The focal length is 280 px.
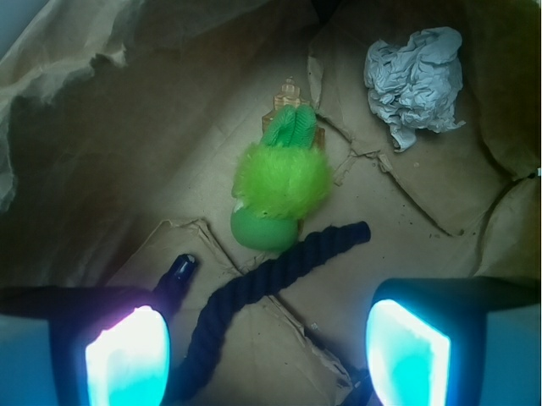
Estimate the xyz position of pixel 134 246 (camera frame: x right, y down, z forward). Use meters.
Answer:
(-0.076, 0.025, 0.171)

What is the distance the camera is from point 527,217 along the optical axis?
0.149 metres

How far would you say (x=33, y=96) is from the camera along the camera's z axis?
0.076 meters

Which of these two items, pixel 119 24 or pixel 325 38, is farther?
pixel 325 38

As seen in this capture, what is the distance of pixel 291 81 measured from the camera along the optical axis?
167mm

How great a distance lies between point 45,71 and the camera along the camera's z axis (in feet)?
0.251

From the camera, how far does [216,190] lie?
176 millimetres

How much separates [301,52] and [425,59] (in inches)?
2.99

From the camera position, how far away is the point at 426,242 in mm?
170

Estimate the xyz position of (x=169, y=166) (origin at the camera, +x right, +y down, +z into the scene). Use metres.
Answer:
(-0.053, -0.025, 0.170)

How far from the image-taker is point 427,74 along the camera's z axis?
0.124 meters

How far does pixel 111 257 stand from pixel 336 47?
190 mm

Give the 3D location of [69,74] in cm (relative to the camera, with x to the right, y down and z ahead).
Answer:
(-5.7, -4.0, 8.1)

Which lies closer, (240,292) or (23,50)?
(23,50)

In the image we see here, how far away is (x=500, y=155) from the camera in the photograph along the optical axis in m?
0.159

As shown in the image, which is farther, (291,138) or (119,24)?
(291,138)

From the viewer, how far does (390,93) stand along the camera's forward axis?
0.145 m

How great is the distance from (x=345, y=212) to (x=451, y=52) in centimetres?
9.9

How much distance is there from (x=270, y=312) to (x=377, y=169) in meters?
0.111

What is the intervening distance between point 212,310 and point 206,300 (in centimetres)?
1.1

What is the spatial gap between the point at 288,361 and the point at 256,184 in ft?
0.363
